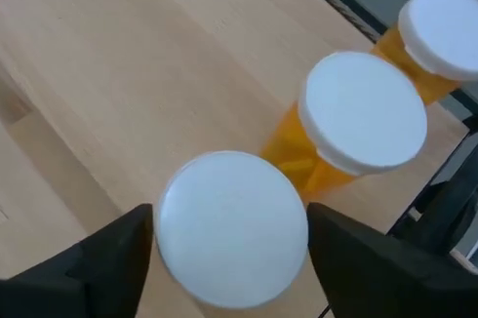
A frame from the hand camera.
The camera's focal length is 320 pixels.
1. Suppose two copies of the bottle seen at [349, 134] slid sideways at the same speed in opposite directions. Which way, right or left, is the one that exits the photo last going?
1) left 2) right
1
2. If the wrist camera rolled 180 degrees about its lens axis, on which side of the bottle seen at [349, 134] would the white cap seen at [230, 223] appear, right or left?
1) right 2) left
1
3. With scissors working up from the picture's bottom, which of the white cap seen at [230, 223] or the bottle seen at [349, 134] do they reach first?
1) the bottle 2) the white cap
2
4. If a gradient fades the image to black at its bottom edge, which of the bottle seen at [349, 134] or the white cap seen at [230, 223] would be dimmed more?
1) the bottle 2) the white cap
2
